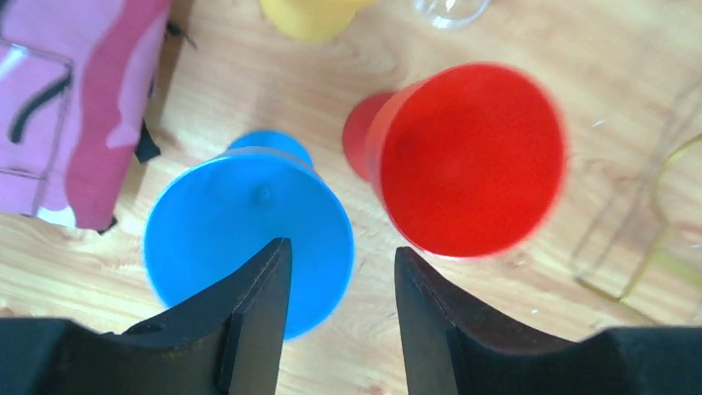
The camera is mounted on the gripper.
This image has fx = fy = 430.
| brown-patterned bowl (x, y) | Brown-patterned bowl not found |
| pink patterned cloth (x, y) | (35, 76) |
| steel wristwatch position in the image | Not in this picture |
